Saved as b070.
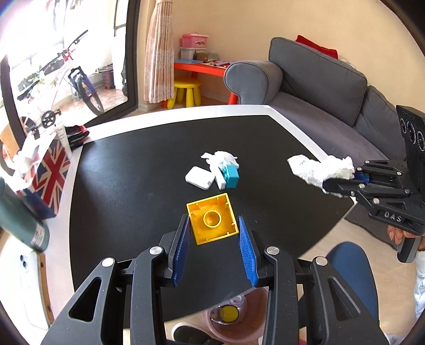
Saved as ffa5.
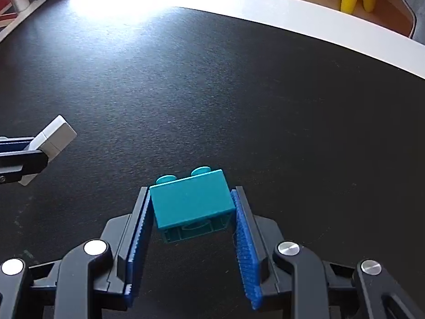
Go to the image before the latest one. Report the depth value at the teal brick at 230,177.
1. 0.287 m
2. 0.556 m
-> 1
